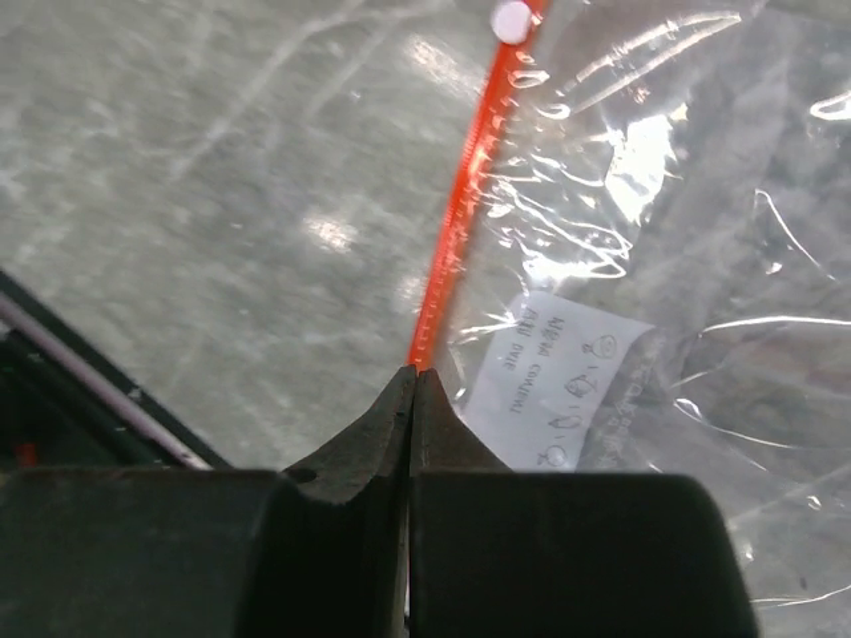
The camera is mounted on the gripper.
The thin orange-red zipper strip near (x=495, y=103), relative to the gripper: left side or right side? Right, I think.
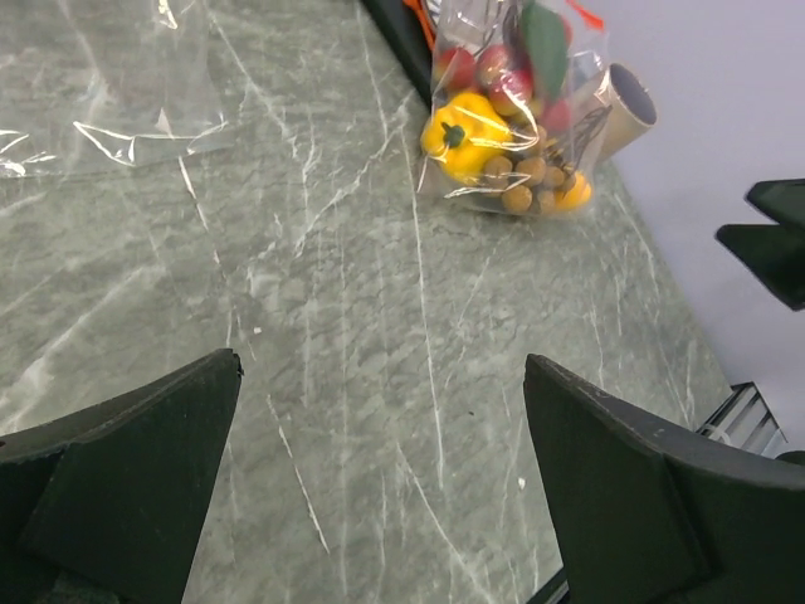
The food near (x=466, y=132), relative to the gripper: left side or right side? Right, I think.
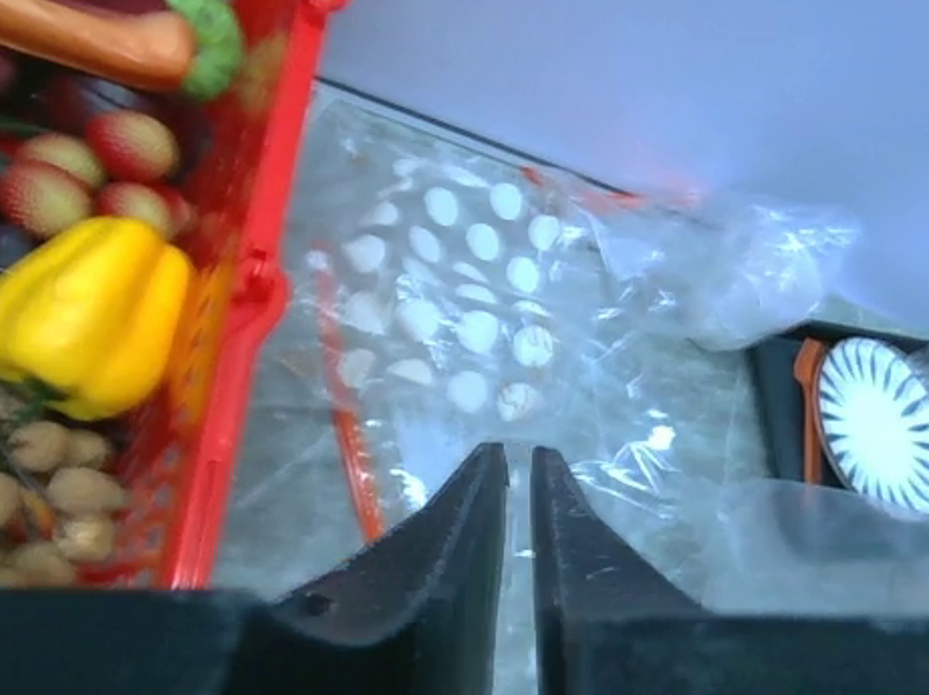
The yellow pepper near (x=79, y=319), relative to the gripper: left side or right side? Left, I think.
